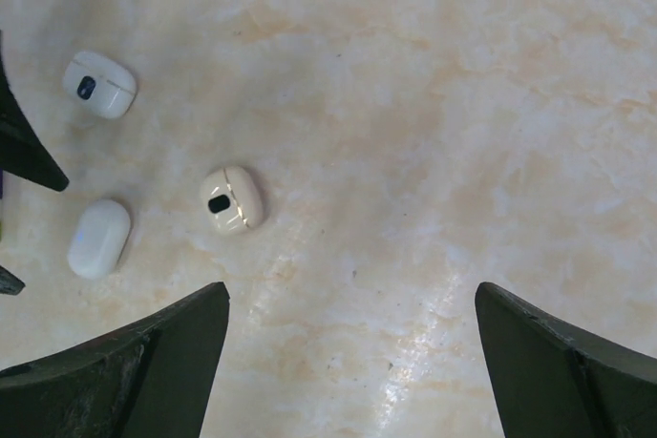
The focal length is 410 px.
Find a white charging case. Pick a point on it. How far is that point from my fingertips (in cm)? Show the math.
Where the fingertips would meet: at (352, 289), depth ≈ 14.9 cm
White charging case: at (102, 229), depth ≈ 34.7 cm
Forward = object depth - fingertip depth = 34.7 - 14.9 = 19.8 cm
Right of the fingertips ≈ -21.7 cm
Down from the fingertips ≈ -2.3 cm
Distance = √(forward² + right² + down²) = √(19.8² + (-21.7)² + (-2.3)²) = 29.5 cm
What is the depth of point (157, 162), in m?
0.350
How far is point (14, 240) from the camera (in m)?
0.359
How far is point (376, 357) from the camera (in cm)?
35.1
